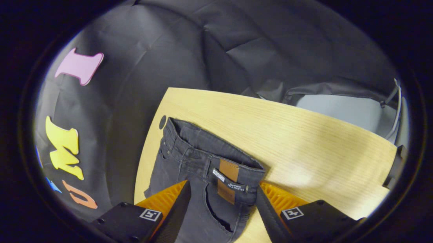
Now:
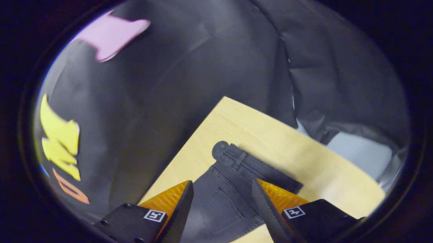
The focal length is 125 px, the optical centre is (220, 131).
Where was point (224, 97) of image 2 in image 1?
[169, 88]
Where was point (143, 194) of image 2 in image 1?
[134, 183]
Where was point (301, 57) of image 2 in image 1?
[229, 39]
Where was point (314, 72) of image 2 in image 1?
[247, 47]
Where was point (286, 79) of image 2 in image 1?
[226, 61]
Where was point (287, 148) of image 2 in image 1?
[191, 103]
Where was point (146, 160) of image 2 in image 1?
[126, 147]
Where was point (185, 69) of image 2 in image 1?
[135, 77]
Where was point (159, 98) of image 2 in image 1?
[123, 99]
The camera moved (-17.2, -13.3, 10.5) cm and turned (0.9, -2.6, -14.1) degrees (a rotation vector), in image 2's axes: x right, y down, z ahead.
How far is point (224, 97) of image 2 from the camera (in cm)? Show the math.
In image 1: (169, 88)
Lens distortion: too large to triangulate
Depth ≈ 43.2 cm
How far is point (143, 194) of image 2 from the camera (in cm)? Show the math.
In image 1: (134, 183)
Lens distortion: too large to triangulate
Depth ≈ 45.8 cm
